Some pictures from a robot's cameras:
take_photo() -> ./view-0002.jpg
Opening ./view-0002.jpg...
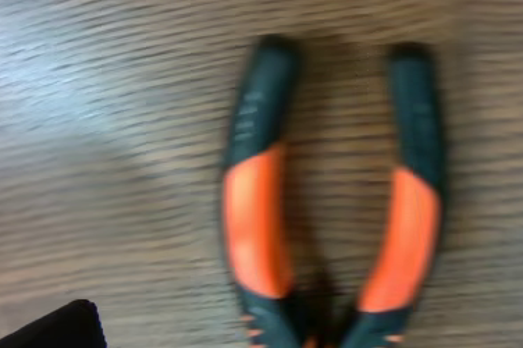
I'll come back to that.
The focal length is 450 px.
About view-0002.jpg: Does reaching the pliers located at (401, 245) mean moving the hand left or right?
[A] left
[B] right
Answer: B
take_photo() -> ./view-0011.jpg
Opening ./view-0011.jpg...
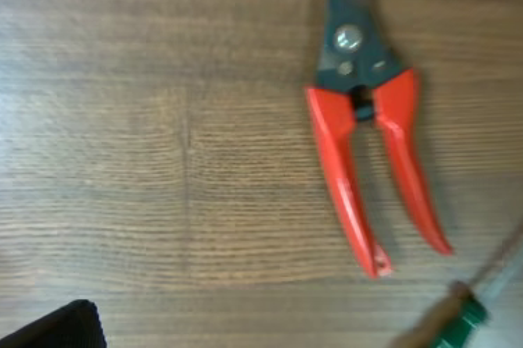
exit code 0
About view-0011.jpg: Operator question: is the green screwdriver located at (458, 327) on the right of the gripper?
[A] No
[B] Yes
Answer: B
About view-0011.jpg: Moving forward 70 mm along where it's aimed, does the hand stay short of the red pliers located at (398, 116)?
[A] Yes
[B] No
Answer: A
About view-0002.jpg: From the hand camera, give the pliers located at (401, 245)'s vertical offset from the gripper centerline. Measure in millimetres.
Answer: 10 mm up.
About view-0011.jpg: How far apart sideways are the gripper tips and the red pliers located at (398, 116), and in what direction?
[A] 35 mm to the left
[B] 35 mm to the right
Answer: B
